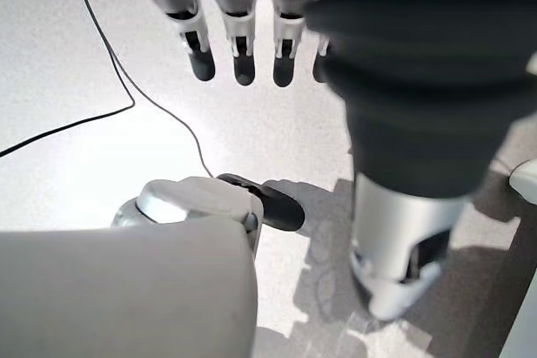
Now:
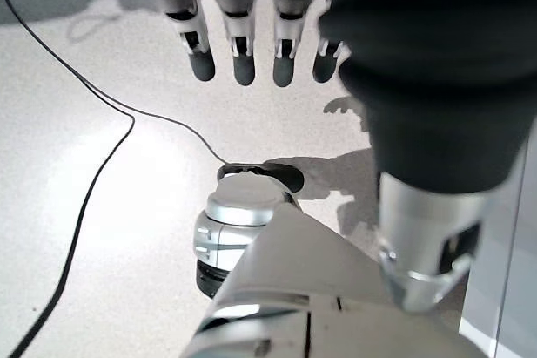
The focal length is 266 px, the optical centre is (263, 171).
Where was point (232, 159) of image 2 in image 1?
[236, 169]
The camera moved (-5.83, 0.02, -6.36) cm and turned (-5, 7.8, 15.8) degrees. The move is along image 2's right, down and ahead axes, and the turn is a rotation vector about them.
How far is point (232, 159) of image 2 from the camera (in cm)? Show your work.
Match in image 1: (236, 169)
Lens distortion: small
With the camera's turn undone = (236, 169) rotated by (5, -7.8, -15.8) degrees = (196, 158)
Disparity in x = 196 − 232 = -36 px
Pixels from centre = 196 − 263 = -67 px
Depth = (focal length × move right − pixels from centre × move ahead) / disparity = (266 × (-5.83) − (-67) × (-6.36)) / (-36) = (-1550.78 − 426.12) / (-36) = -1976.9 / (-36) = 54.9 cm
